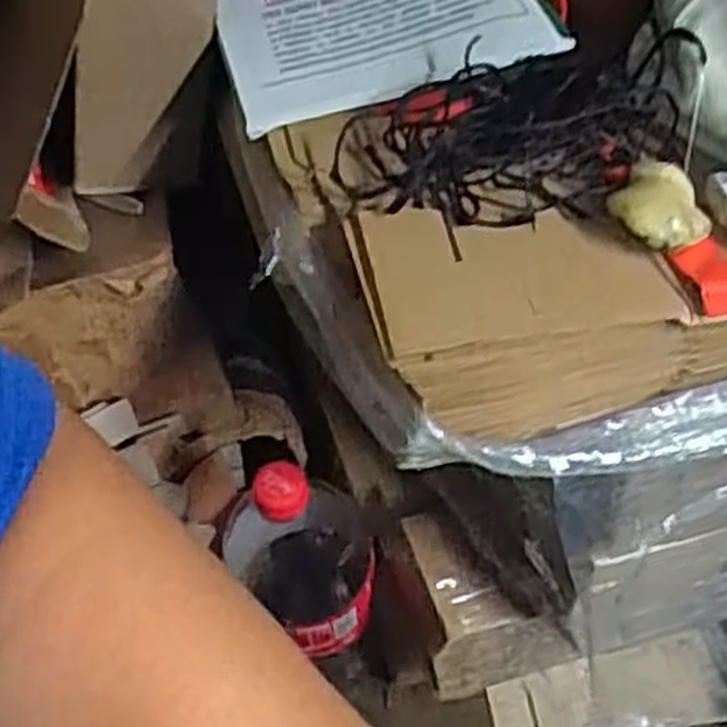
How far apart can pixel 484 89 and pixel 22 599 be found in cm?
34.1

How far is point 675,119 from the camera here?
47.3 centimetres

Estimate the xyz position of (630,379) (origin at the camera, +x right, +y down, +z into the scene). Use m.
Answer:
(0.114, 0.007, 0.447)

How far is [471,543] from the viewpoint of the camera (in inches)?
25.39

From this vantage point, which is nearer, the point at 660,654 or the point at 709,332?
the point at 709,332

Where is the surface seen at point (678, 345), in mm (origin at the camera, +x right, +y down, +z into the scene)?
(133, -7, 442)

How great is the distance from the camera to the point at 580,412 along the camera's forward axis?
1.473 ft

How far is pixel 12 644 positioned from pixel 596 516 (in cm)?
28.5

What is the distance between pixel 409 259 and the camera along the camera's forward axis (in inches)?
17.92

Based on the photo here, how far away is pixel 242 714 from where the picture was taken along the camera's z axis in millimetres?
236

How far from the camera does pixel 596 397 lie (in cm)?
44.7

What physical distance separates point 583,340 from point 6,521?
0.263m

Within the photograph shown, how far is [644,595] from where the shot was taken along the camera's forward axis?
57.2 centimetres

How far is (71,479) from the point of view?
262 mm

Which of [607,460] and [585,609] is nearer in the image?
[607,460]

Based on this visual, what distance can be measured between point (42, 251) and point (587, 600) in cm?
35.2

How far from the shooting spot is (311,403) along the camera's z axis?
26.85 inches

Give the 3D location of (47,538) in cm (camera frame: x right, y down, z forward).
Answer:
(-7.7, 4.3, 24.7)

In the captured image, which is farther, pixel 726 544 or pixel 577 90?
pixel 726 544

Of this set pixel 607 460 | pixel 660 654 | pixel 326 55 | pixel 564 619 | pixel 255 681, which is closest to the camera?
pixel 255 681

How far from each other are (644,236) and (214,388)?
306 mm

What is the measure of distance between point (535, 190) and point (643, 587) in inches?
9.19

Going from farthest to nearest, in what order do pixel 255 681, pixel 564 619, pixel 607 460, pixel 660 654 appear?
1. pixel 660 654
2. pixel 564 619
3. pixel 607 460
4. pixel 255 681
